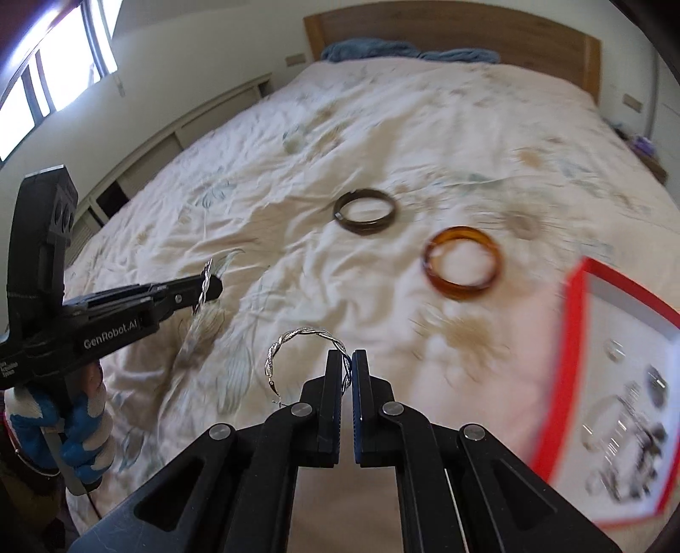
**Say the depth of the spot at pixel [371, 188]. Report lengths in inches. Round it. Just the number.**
13

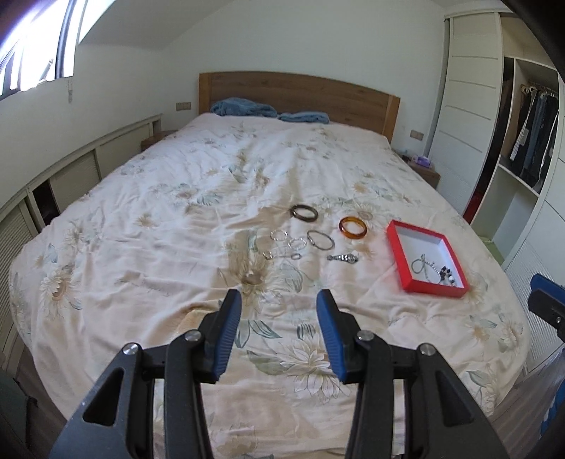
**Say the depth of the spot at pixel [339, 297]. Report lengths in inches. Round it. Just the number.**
15

